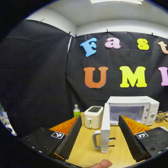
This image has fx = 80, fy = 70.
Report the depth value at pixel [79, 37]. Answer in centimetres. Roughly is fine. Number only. 101
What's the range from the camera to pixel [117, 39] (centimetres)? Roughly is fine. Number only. 80
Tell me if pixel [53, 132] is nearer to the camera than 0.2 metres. Yes
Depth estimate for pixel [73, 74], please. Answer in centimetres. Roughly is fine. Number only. 98
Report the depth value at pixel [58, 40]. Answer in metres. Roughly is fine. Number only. 0.88
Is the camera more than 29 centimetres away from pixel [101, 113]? Yes
